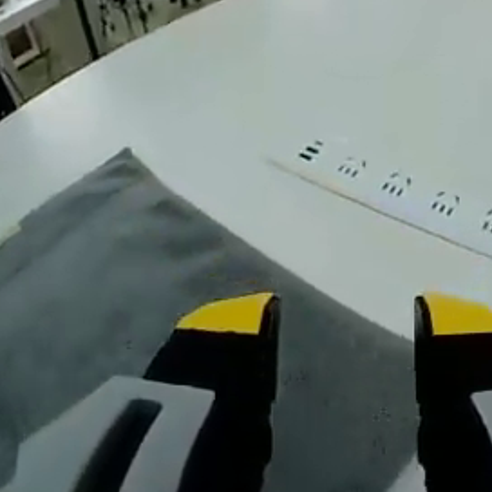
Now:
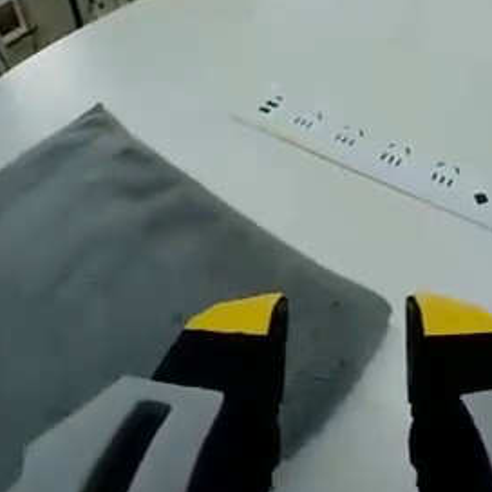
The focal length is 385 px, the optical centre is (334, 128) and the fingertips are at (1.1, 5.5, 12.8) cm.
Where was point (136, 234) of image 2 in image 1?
[177, 292]
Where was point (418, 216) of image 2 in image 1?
[473, 268]
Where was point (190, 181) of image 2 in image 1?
[231, 235]
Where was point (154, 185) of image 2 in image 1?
[193, 240]
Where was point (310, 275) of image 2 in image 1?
[346, 323]
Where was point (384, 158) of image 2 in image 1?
[435, 207]
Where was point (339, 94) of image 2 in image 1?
[365, 130]
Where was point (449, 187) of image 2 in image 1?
out of view
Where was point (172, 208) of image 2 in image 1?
[214, 265]
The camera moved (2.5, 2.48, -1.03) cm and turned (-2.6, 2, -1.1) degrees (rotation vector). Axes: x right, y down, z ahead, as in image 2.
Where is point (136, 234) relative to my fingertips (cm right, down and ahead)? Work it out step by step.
Match in image 1: (177, 292)
Lens distortion: too large to triangulate
Depth ≈ 23.8 cm
Right of the camera ≈ -14.0 cm
Down from the camera ≈ 7.4 cm
From the fingertips = (right, down, depth) − fingertips = (-14.0, 7.4, 23.8) − (1.1, 5.5, 12.8) = (-15.1, 1.9, 11.0) cm
Between the fingers? no
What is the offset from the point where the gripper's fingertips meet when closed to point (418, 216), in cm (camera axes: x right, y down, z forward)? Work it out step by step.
Match in image 1: (473, 268)
Lens distortion: too large to triangulate
Depth ≈ 24.8 cm
Right of the camera ≈ 5.6 cm
Down from the camera ≈ 5.8 cm
From the fingertips = (right, down, depth) − fingertips = (5.6, 5.8, 24.8) − (1.1, 5.5, 12.8) = (4.5, 0.3, 12.0) cm
Between the fingers? no
